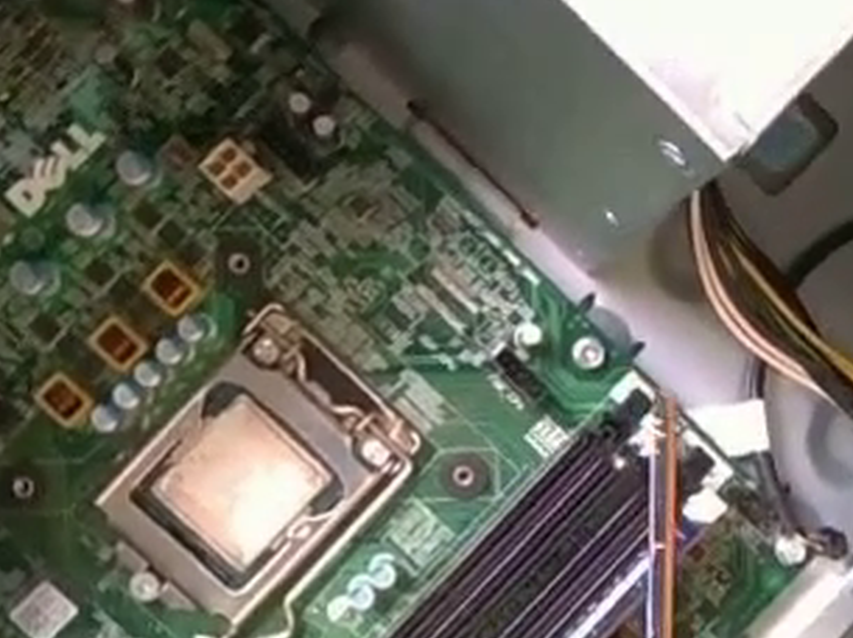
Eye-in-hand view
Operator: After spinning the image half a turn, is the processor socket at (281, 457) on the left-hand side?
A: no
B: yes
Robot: A
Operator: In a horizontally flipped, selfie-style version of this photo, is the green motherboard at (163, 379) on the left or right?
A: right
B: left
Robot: A
